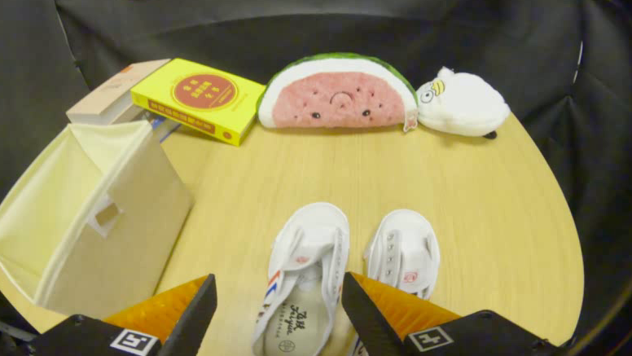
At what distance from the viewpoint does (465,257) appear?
0.306 m

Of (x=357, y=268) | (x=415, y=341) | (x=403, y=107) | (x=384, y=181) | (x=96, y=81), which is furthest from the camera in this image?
(x=96, y=81)

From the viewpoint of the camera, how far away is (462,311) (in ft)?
0.818

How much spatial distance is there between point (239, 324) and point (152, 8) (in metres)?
0.919

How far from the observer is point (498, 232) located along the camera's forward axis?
32.8cm

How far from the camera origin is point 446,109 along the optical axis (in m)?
0.432

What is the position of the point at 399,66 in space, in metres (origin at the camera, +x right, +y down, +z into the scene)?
(0.256, -0.368, 0.681)

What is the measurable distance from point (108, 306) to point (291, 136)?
0.436 meters

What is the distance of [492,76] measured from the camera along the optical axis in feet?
2.119

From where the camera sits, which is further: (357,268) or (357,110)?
(357,110)

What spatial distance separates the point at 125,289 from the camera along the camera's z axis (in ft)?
0.660

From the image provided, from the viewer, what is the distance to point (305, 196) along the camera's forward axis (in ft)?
1.276

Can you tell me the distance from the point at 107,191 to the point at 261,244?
20.6 centimetres

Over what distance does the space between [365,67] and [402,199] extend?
0.267m

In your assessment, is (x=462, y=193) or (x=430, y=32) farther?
(x=430, y=32)

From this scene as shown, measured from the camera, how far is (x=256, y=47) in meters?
0.652

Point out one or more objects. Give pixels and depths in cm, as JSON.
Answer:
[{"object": "wooden tabletop", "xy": [473, 189], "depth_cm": 39.2}, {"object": "white plush toy", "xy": [462, 103], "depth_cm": 41.4}, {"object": "watermelon-slice plush", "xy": [335, 94], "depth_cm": 42.7}, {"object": "tan book", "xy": [114, 94], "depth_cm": 42.3}, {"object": "storage box", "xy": [89, 222], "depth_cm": 15.8}, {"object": "yellow book", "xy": [200, 99], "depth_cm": 46.4}]

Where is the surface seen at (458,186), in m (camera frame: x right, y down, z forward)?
(0.241, 0.021, 0.397)
